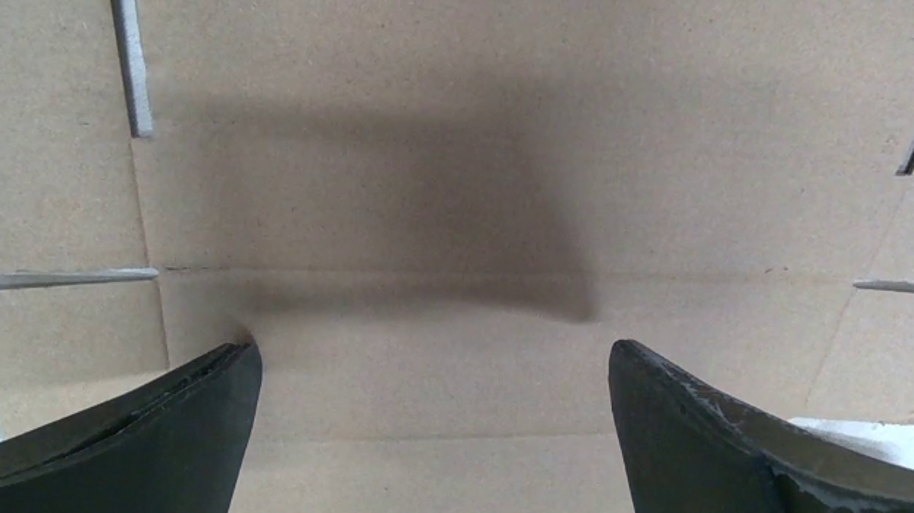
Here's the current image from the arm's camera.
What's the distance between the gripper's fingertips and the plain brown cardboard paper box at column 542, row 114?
My estimate: 6.1 centimetres.

